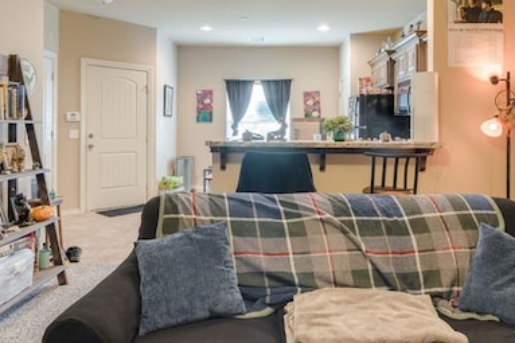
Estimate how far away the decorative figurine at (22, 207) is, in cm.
286.7
